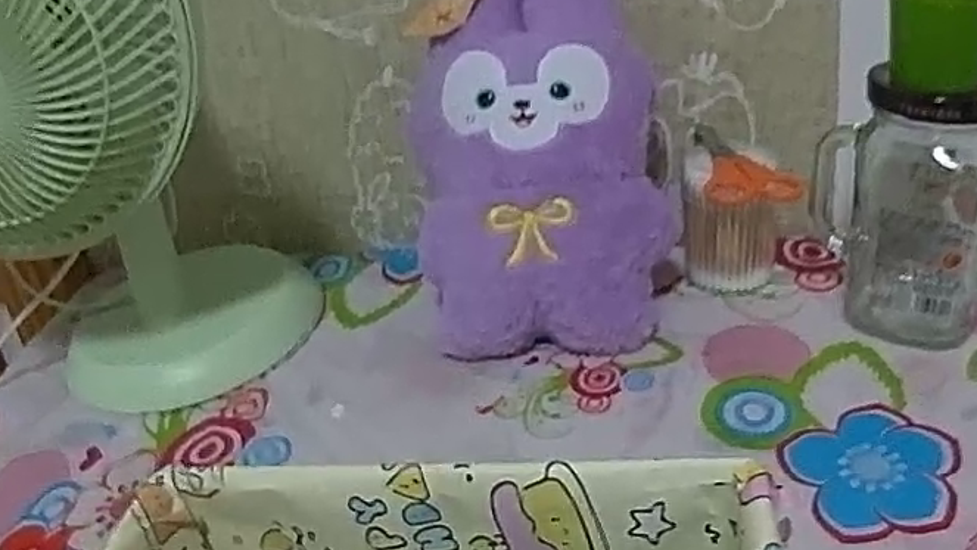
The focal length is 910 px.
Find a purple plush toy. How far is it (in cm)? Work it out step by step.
Pixel: (550, 229)
Opposite edges: (422, 172), (646, 153)
Size in pixels = sqrt((646 - 422)^2 + (172 - 153)^2) = 225 px
Real size: about 12.1 cm
Depth = focal length * real size / size in pixels = 910 * 12.1 / 225 = 48.9 cm
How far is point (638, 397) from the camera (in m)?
0.449
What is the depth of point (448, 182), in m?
0.472
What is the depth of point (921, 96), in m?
0.397
